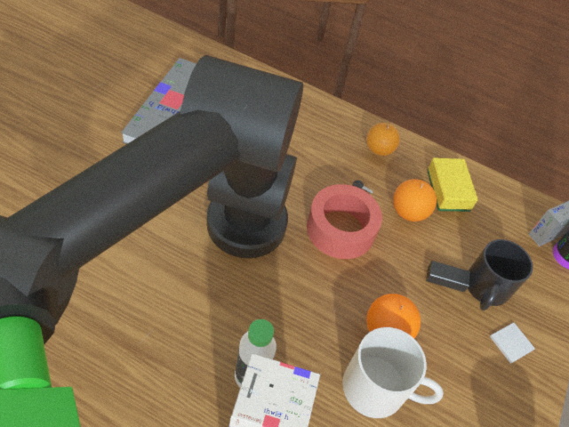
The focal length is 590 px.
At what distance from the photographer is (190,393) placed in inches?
30.95

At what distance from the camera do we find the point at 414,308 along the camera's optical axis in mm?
833

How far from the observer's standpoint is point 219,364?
0.81 metres

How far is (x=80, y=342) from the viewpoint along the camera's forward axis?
808 millimetres

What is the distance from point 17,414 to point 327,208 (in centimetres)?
63.3

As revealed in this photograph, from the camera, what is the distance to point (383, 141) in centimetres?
104.9

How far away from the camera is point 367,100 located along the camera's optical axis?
2122 millimetres

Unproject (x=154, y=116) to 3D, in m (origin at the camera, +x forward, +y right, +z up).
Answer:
(1.042, -0.230, 0.170)

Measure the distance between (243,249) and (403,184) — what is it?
293mm

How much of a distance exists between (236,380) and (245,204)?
0.24 metres

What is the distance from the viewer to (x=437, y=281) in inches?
36.64

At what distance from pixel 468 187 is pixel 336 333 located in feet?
1.20

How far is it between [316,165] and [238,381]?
1.401 ft

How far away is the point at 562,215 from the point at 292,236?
445mm

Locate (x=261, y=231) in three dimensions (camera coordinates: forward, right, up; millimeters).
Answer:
(913, -35, -28)

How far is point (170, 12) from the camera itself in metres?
2.27

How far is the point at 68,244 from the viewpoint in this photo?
526mm

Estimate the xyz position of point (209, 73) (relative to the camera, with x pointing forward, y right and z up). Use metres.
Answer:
(0.586, -0.075, 0.139)
